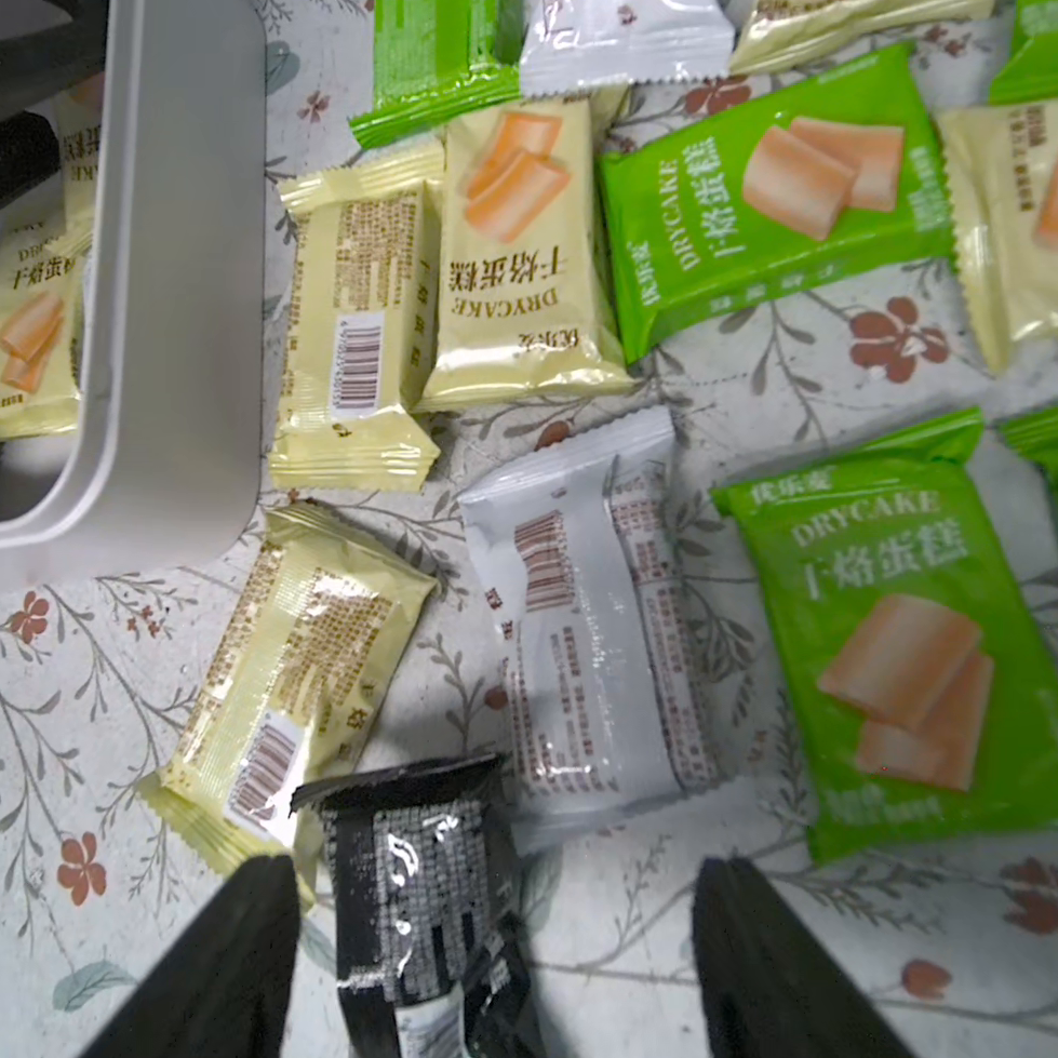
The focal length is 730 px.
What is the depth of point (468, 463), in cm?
19.3
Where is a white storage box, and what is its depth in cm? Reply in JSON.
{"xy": [134, 491], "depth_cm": 17.3}
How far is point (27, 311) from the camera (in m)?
0.236
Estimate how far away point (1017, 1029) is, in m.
0.133
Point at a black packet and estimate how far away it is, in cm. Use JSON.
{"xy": [429, 937], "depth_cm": 14.3}
